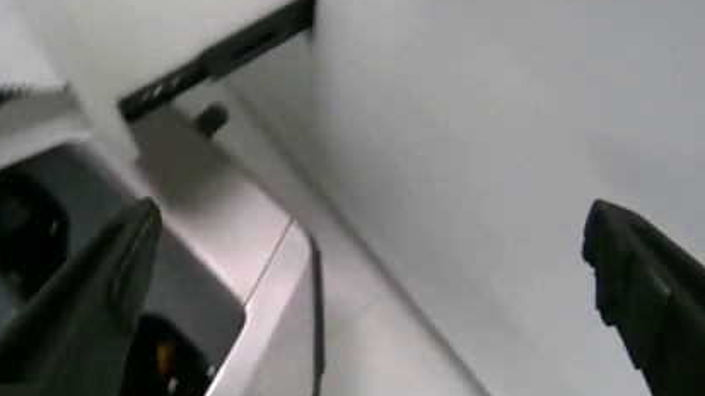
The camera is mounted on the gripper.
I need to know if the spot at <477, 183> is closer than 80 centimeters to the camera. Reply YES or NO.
YES
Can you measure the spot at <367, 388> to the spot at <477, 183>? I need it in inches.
14.1 inches
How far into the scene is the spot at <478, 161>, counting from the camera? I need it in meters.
0.371 meters
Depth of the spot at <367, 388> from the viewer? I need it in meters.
0.648 meters
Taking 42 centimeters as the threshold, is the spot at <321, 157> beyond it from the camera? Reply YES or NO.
YES
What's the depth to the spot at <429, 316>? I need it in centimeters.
59.1 centimeters
